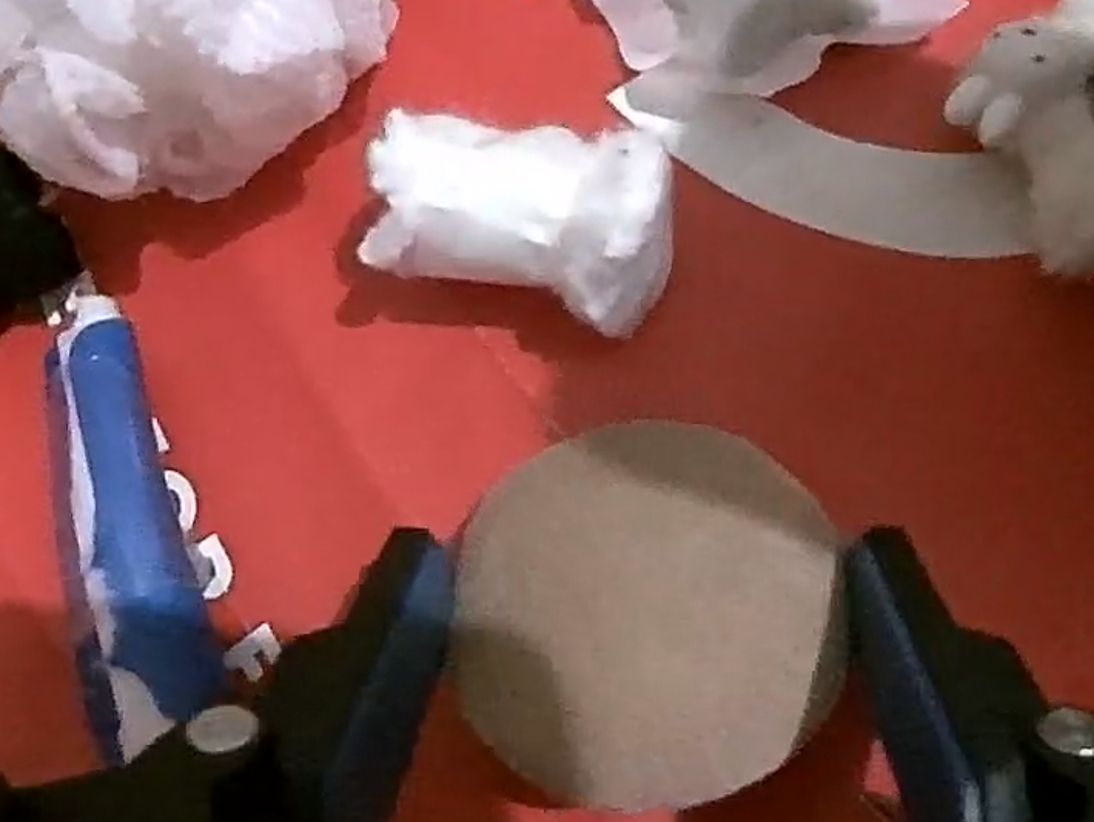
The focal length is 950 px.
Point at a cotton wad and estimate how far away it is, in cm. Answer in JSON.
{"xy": [521, 205], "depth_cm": 13.0}
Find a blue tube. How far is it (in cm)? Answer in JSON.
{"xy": [136, 537], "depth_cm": 12.1}
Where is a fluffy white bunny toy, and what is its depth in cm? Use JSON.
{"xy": [1091, 121], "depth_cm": 14.4}
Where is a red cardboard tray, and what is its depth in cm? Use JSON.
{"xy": [336, 414], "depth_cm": 14.4}
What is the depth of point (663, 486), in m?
0.121
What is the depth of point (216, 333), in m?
0.151
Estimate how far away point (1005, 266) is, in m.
0.148
